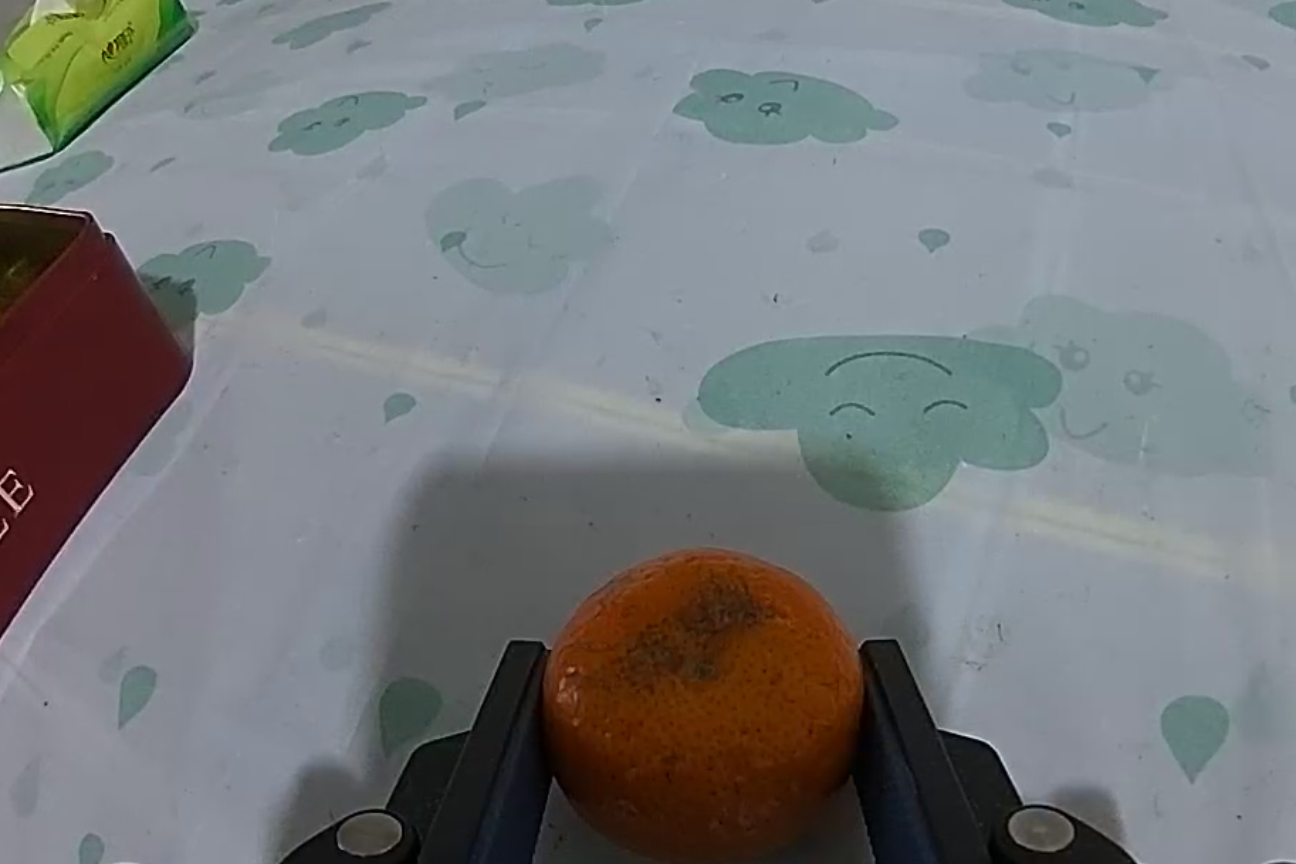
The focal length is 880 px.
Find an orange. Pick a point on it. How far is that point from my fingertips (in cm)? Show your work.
Where the fingertips would meet: at (709, 686), depth ≈ 12.9 cm
Orange: at (703, 694), depth ≈ 9.6 cm
Forward = object depth - fingertip depth = 9.6 - 12.9 = -3.3 cm
Right of the fingertips ≈ -0.1 cm
Down from the fingertips ≈ -0.8 cm
Straight-line distance = √(forward² + right² + down²) = √((-3.3)² + (-0.1)² + (-0.8)²) = 3.4 cm
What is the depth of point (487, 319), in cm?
19.6
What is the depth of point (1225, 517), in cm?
13.5
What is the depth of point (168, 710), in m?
0.139
